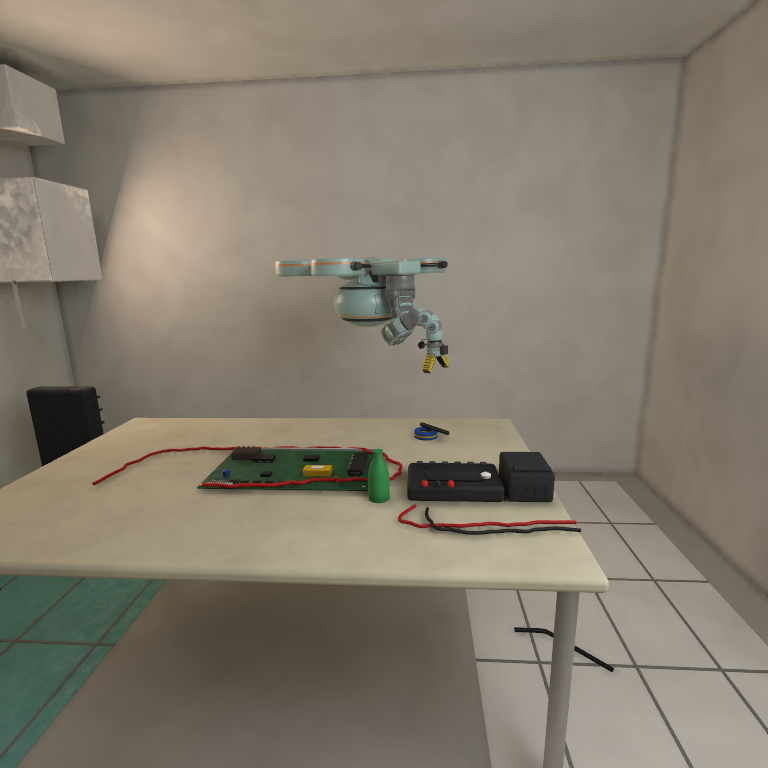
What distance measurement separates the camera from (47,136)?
2650 millimetres

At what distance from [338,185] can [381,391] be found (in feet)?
4.570

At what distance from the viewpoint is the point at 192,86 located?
2884 millimetres

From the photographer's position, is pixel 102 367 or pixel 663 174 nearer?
pixel 663 174

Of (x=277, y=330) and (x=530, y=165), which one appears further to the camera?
(x=277, y=330)

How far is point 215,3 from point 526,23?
1460 mm

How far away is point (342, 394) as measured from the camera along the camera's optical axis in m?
3.304

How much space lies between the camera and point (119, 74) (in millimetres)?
2731

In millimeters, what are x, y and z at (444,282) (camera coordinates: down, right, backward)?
(-674, 402, -3064)

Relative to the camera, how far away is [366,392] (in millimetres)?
3288

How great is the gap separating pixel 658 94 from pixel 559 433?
215.8 centimetres

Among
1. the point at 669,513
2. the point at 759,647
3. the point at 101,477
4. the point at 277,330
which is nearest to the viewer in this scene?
the point at 101,477

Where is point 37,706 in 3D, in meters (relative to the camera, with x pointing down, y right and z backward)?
(1.119, -1.203, -1.601)

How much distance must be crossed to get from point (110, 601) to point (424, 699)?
4.867 feet

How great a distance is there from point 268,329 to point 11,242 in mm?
1484

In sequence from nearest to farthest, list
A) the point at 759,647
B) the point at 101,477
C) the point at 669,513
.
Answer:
1. the point at 101,477
2. the point at 759,647
3. the point at 669,513

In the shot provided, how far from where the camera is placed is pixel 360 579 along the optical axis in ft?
3.647

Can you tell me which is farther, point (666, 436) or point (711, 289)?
point (666, 436)

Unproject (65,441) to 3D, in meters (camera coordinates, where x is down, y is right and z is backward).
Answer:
(0.321, -1.780, -2.577)

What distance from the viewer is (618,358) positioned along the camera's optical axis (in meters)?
3.103

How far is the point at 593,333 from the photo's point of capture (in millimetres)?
3075

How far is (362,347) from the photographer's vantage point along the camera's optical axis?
3.211 meters

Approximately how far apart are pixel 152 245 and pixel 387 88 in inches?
72.61
